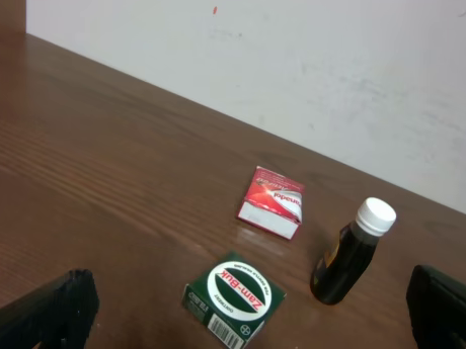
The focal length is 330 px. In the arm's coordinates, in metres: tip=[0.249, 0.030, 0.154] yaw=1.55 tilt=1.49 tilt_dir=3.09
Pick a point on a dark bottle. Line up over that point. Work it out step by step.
Dark bottle: at (344, 262)
Where the gripper would land: below the picture
Gap right in the picture ≈ 0.137 m
Gap up in the picture ≈ 0.146 m
Picture right, in the arm's axes = (cos(yaw), sin(yaw)) = (cos(1.55), sin(1.55)) = (0.021, 1.000)
Picture up, in the arm's axes = (-sin(yaw), cos(yaw)) = (-1.000, 0.021)
Move = gap right * picture right + gap up * picture up = 0.137 * (0.021, 1.000) + 0.146 * (-1.000, 0.021) = (-0.143, 0.140) m
Goal = tip + move = (0.249, 0.030) + (-0.143, 0.140) = (0.106, 0.170) m
Length of the move = sqrt((-0.143)^2 + 0.140^2) = 0.200 m
Lined up before moving (within 0.02 m)? 0.200 >= 0.02, so no
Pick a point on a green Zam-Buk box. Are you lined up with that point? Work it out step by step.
Green Zam-Buk box: at (234, 298)
Where the gripper would land: below the picture
Gap right in the picture ≈ 0.042 m
Gap up in the picture ≈ 0.103 m
Picture right, in the arm's axes = (cos(yaw), sin(yaw)) = (cos(1.55), sin(1.55)) = (0.021, 1.000)
Picture up, in the arm's axes = (-sin(yaw), cos(yaw)) = (-1.000, 0.021)
Move = gap right * picture right + gap up * picture up = 0.042 * (0.021, 1.000) + 0.103 * (-1.000, 0.021) = (-0.102, 0.044) m
Goal = tip + move = (0.249, 0.030) + (-0.102, 0.044) = (0.147, 0.074) m
Length of the move = sqrt((-0.102)^2 + 0.044^2) = 0.111 m
Lined up (within 0.02 m)? 0.111 >= 0.02, so no
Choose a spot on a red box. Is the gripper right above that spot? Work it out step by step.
Red box: at (269, 210)
Where the gripper would land: below the picture
Gap right in the picture ≈ 0.078 m
Gap up in the picture ≈ 0.225 m
Picture right, in the arm's axes = (cos(yaw), sin(yaw)) = (cos(1.55), sin(1.55)) = (0.021, 1.000)
Picture up, in the arm's axes = (-sin(yaw), cos(yaw)) = (-1.000, 0.021)
Move = gap right * picture right + gap up * picture up = 0.078 * (0.021, 1.000) + 0.225 * (-1.000, 0.021) = (-0.223, 0.083) m
Goal = tip + move = (0.249, 0.030) + (-0.223, 0.083) = (0.026, 0.113) m
Length of the move = sqrt((-0.223)^2 + 0.083^2) = 0.238 m
Lined up (within 0.02 m)? 0.238 >= 0.02, so no
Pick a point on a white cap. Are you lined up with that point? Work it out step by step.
White cap: at (376, 213)
Where the gripper would land: below the picture
Gap right in the picture ≈ 0.138 m
Gap up in the picture ≈ 0.153 m
Picture right, in the arm's axes = (cos(yaw), sin(yaw)) = (cos(1.55), sin(1.55)) = (0.021, 1.000)
Picture up, in the arm's axes = (-sin(yaw), cos(yaw)) = (-1.000, 0.021)
Move = gap right * picture right + gap up * picture up = 0.138 * (0.021, 1.000) + 0.153 * (-1.000, 0.021) = (-0.150, 0.141) m
Goal = tip + move = (0.249, 0.030) + (-0.150, 0.141) = (0.099, 0.171) m
Length of the move = sqrt((-0.150)^2 + 0.141^2) = 0.206 m
Lined up (within 0.02 m)? 0.206 >= 0.02, so no
